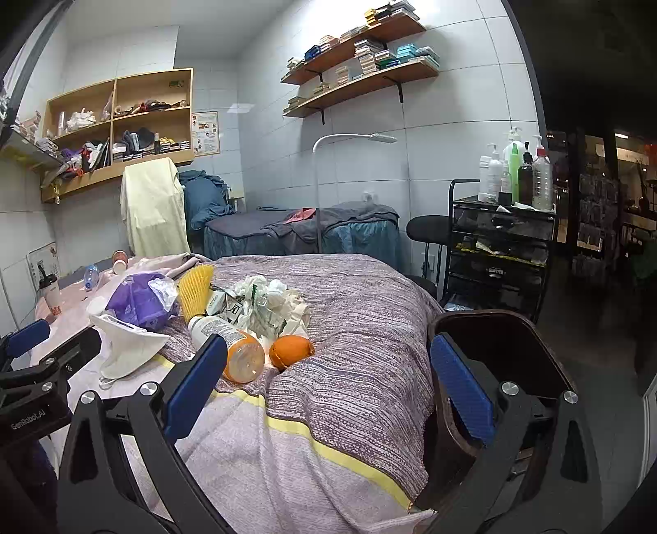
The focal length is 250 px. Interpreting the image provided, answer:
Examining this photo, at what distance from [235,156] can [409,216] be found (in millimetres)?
2435

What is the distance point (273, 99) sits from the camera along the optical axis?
204.9cm

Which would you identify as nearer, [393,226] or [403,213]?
[393,226]

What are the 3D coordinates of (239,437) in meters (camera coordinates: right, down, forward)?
(-0.069, 0.129, 0.150)

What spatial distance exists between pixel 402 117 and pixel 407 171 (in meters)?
0.317

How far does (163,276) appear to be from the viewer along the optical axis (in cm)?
36.6

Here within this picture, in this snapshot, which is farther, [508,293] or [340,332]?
[508,293]

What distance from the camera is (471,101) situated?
34.18 inches

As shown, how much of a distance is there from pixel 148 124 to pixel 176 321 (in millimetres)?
2123

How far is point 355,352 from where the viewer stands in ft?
0.861

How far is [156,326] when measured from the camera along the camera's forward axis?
34.6 centimetres

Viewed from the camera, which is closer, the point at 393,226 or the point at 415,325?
the point at 415,325

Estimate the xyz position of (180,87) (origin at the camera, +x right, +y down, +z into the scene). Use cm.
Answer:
(-135.0, -160.8, 155.4)

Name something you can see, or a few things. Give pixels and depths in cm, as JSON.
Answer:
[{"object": "orange", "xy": [292, 351], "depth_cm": 29.0}, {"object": "dark bin", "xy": [493, 329], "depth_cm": 39.6}]

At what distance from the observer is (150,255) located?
1.367 metres

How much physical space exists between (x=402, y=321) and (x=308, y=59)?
5.820ft

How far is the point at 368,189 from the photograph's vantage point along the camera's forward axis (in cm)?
153.8

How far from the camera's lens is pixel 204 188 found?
2357 millimetres
